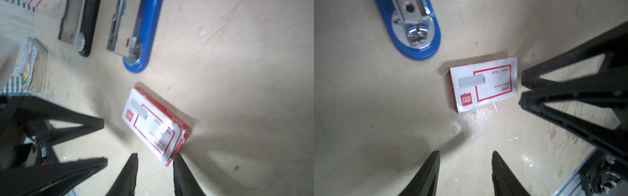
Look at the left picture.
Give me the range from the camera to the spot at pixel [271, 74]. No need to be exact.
Roughly 0.07 metres.
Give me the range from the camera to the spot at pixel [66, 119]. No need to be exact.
Roughly 0.13 metres.
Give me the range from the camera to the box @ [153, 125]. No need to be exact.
Roughly 0.11 metres.
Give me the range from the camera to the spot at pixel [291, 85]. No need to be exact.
Roughly 0.07 metres.
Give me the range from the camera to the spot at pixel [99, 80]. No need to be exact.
Roughly 0.18 metres.
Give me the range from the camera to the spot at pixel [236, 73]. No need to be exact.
Roughly 0.08 metres.
